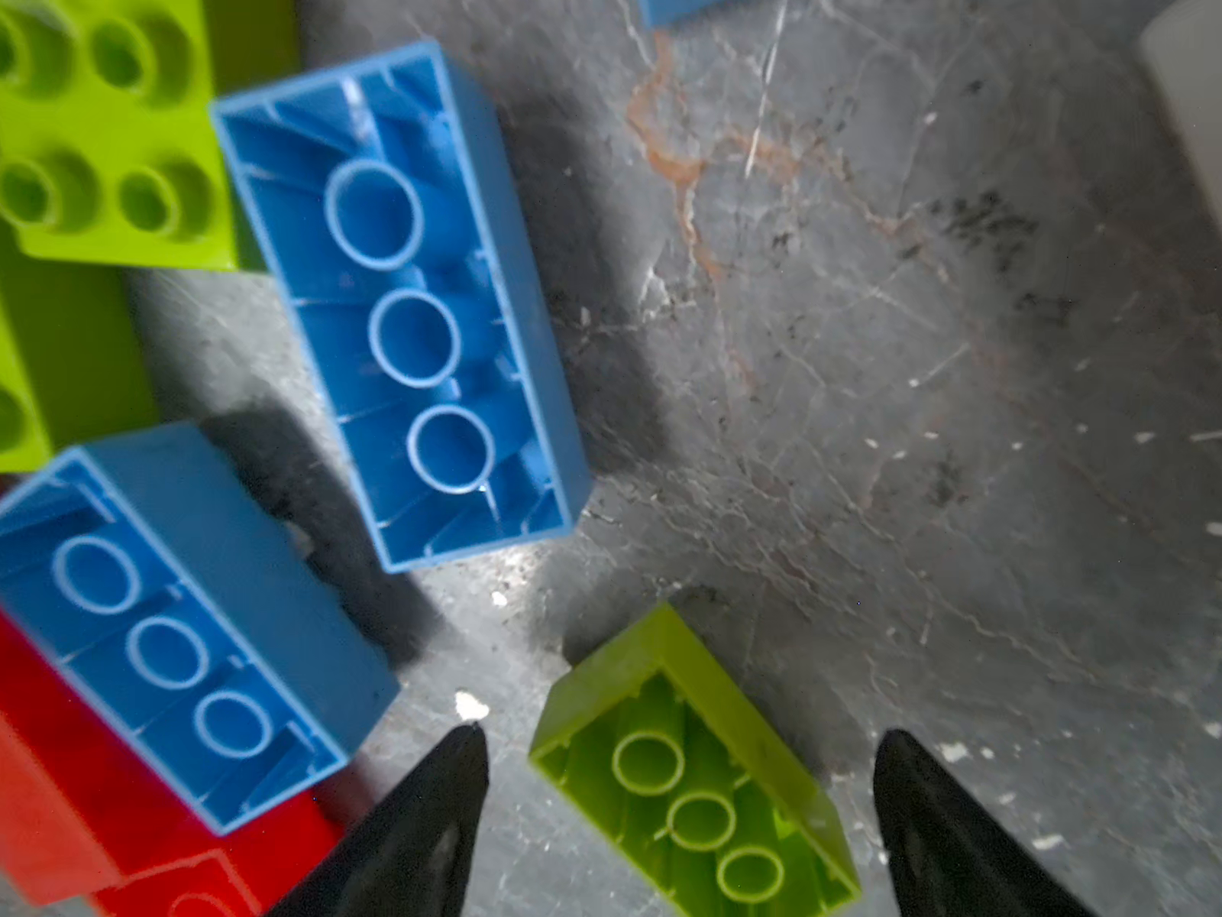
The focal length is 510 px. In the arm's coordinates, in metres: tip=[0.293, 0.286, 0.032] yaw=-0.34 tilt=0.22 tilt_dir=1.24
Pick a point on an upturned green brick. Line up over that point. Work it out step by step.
Upturned green brick: pixel (697, 792)
Going straight down, the gripper lands at: (680, 748)
Offset right in the image ≈ 0.003 m
Offset up in the image ≈ -0.009 m
Image right, in the arm's axes = (cos(yaw), sin(yaw)) = (cos(-0.34), sin(-0.34)) = (0.943, -0.333)
Image up, in the arm's axes = (-sin(yaw), cos(yaw)) = (0.333, 0.943)
Move = offset right × image right + offset up × image up = 0.003 × (0.943, -0.333) + (-0.009) × (0.333, 0.943) = (0.000, -0.009) m
Goal = tip + move = (0.293, 0.286) + (0.000, -0.009) = (0.293, 0.277) m
Length of the move = √(0.000² + (-0.009)²) = 0.009 m
Lined up before the move (within 0.02 m)? 0.009 < 0.02, so yes
